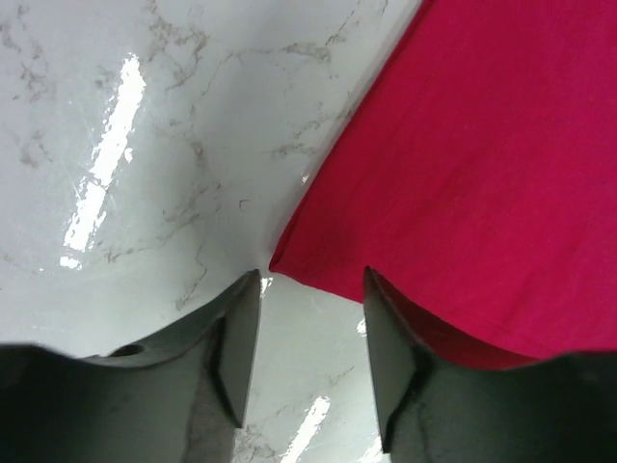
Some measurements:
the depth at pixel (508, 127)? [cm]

15.8 cm

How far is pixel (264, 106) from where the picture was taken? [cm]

13.0 cm

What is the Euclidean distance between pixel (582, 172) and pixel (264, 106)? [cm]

15.3 cm

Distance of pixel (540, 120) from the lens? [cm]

16.1 cm

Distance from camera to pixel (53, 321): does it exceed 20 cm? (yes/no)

no

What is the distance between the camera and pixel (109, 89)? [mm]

116 mm

